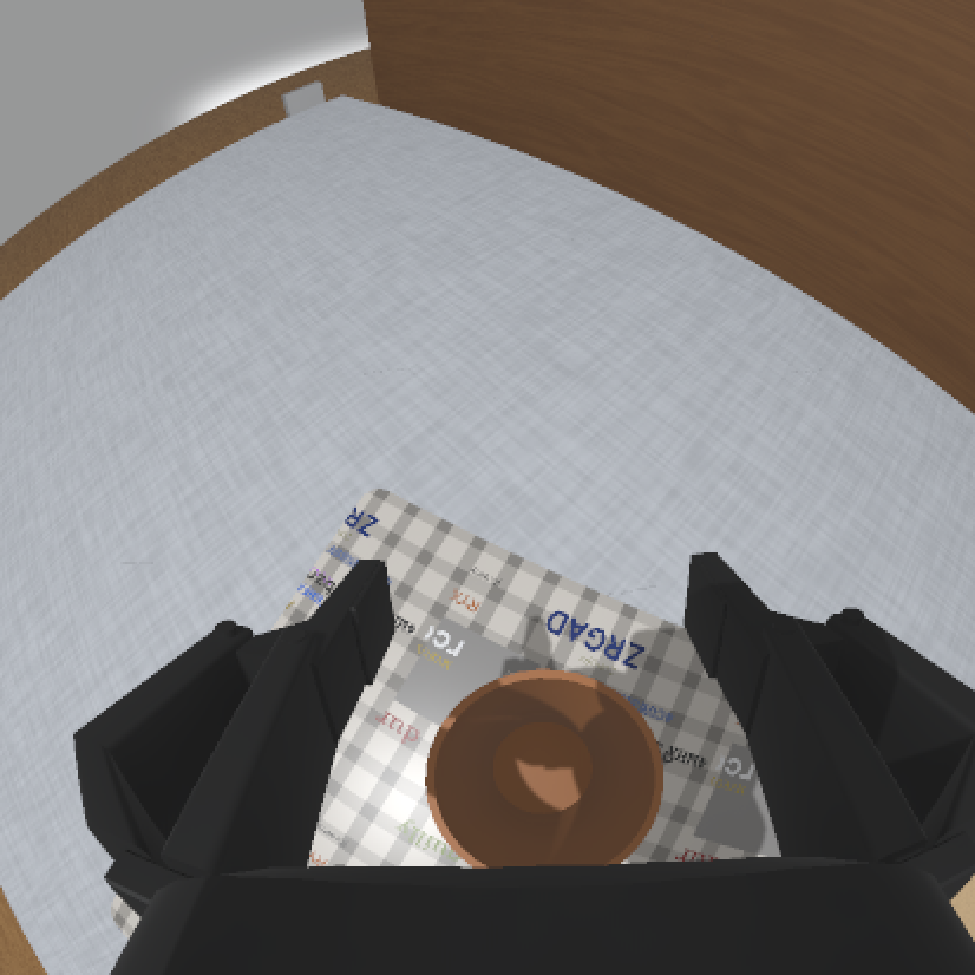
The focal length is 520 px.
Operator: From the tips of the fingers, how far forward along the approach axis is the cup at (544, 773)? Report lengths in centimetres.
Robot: The cup at (544, 773) is 6.6 cm ahead.
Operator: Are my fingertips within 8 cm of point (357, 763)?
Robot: no
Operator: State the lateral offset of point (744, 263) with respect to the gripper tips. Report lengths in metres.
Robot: About 0.200 m right.
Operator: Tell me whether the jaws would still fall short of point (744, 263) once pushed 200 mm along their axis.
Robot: yes
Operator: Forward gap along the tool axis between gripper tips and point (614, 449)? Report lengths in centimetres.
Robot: It's 20.8 cm.
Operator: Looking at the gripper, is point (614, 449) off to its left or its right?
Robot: Right, no doubt.
